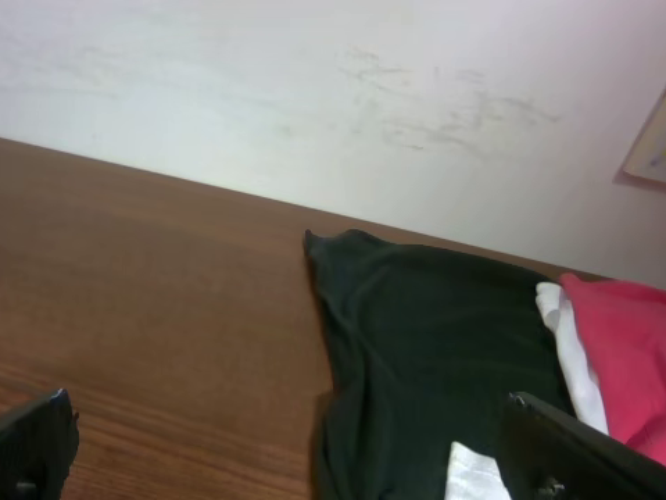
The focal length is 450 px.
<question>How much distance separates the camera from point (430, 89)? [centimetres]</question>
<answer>about 56.8 centimetres</answer>
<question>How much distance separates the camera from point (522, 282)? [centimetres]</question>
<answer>about 54.9 centimetres</answer>
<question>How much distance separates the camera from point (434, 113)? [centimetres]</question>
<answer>about 58.1 centimetres</answer>
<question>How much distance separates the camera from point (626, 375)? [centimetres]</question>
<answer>about 42.9 centimetres</answer>
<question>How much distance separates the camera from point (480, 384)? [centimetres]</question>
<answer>about 38.6 centimetres</answer>
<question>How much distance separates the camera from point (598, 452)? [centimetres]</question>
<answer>about 7.2 centimetres</answer>
